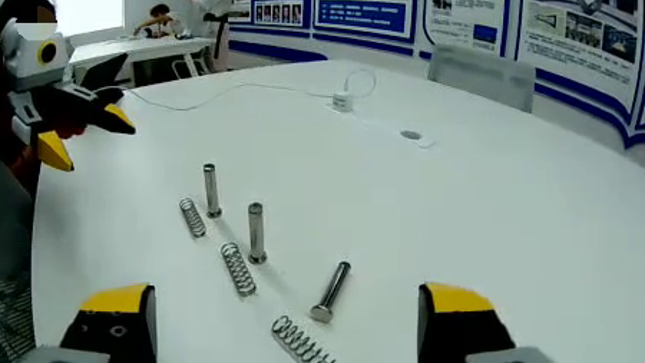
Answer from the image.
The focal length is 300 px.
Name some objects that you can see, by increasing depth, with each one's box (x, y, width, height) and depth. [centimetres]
metal pin: [310, 261, 41, 62]; 19.3 cm
metal spring: [221, 242, 36, 54]; 23.5 cm
metal pin: [248, 202, 19, 62]; 25.0 cm
metal spring: [179, 198, 27, 40]; 28.2 cm
metal pin: [204, 164, 18, 54]; 30.7 cm
gray mesh chair: [429, 46, 107, 67]; 88.0 cm

